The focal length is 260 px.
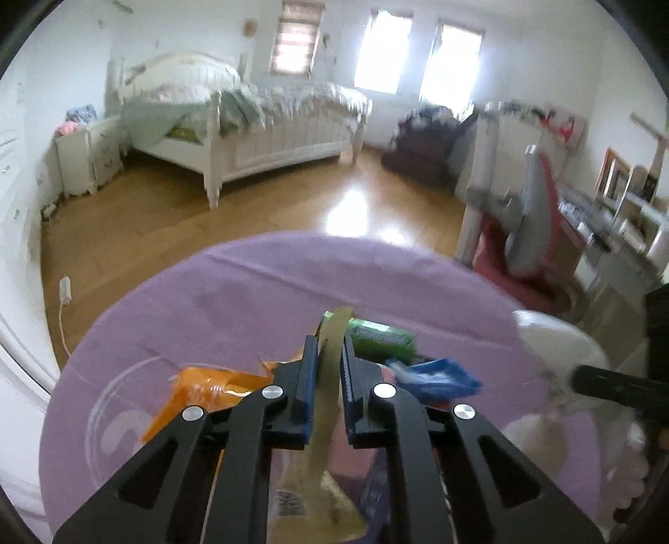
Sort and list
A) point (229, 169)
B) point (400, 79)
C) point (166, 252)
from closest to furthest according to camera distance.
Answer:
point (166, 252)
point (229, 169)
point (400, 79)

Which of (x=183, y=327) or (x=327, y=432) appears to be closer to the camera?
(x=327, y=432)

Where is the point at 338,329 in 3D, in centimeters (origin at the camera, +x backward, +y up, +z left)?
(-11.5, -2.3, -0.5)

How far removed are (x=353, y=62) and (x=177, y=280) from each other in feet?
14.059

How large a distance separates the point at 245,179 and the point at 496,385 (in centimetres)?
205.3

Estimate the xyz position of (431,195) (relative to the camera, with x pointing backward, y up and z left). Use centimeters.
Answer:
(-242.2, 87.5, -107.1)

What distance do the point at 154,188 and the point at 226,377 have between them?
2.092 meters

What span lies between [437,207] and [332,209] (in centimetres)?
112.3

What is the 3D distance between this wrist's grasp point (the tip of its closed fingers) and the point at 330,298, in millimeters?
116

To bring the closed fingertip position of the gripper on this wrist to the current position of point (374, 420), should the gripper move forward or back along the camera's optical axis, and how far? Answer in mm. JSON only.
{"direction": "back", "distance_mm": 62}

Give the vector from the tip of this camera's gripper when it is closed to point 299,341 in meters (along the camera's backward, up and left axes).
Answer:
(-0.074, -0.016, 0.023)

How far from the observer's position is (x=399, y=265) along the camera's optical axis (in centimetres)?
30.4

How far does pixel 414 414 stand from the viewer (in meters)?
0.064

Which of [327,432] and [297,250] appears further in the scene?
[297,250]

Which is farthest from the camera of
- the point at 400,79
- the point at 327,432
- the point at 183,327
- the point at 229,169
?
the point at 400,79

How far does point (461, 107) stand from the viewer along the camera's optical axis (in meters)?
2.424

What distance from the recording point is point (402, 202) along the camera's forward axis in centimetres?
209.0

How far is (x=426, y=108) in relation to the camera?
2.372 m

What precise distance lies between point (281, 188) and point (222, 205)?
1.628ft

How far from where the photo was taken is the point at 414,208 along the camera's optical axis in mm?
2055

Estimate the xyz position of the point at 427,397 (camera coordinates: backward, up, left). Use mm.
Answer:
(-159, -84, -70)

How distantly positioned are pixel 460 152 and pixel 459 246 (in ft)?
7.708

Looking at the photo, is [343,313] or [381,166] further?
[381,166]

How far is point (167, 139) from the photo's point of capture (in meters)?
1.440

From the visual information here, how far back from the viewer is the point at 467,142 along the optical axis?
2.336 m

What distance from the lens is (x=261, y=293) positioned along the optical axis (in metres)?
0.233

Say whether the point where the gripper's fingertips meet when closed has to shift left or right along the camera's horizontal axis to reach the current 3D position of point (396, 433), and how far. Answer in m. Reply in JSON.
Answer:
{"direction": "right", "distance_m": 0.019}
